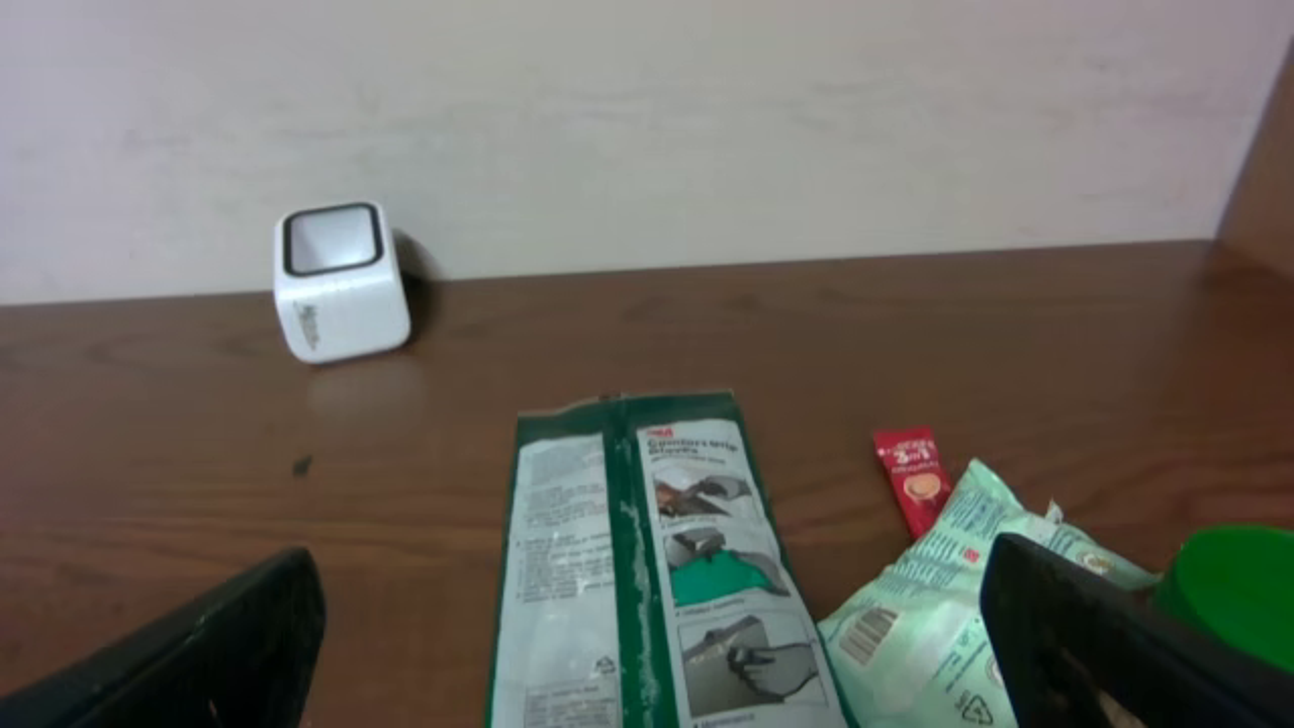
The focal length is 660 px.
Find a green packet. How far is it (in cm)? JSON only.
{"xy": [658, 635], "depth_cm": 25.8}
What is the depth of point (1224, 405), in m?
0.40
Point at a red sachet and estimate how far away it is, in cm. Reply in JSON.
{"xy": [904, 447], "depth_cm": 36.1}
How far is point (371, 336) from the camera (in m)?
0.49
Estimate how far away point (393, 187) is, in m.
0.57
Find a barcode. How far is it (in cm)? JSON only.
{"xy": [874, 623], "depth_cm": 26.1}
